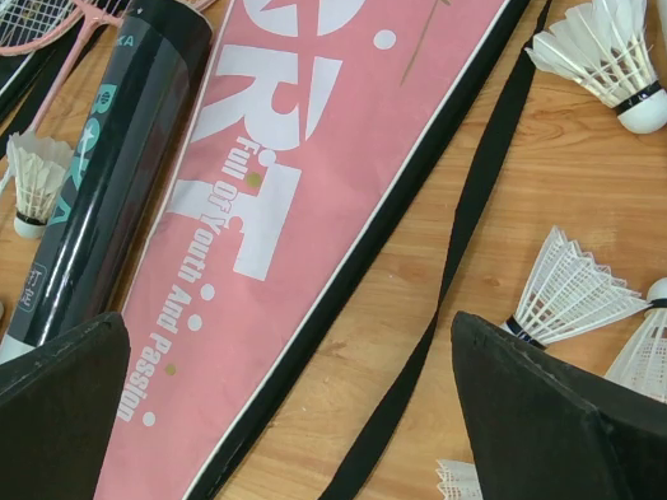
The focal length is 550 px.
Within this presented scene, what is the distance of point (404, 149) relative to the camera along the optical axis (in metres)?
0.372

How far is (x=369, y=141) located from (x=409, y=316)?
0.398 ft

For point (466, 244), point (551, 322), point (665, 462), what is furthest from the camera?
point (466, 244)

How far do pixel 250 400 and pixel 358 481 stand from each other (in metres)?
0.087

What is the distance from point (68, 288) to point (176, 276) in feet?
0.251

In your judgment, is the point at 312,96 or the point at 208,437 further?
the point at 312,96

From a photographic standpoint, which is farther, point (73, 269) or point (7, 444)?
point (73, 269)

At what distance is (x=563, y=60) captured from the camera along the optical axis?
13.07 inches

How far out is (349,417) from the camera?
357 mm

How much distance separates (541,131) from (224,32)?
0.826 feet

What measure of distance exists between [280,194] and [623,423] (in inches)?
12.72

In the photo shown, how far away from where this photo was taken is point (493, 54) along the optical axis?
0.369 meters

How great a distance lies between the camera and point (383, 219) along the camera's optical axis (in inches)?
14.50

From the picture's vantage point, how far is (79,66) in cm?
48.9

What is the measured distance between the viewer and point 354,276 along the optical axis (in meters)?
0.369

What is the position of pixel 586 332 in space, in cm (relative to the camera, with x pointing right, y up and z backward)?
(14.7, -4.8, -32.9)

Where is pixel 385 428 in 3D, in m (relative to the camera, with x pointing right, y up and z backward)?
(0.032, -0.112, -0.344)

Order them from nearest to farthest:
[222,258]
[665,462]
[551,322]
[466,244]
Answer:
[665,462] < [551,322] < [466,244] < [222,258]

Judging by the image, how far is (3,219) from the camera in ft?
1.571

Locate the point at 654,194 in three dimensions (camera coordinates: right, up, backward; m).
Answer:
(0.188, 0.033, -0.336)

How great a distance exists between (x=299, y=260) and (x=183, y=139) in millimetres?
143

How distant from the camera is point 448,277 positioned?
35.5 centimetres

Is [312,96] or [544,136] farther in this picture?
[312,96]
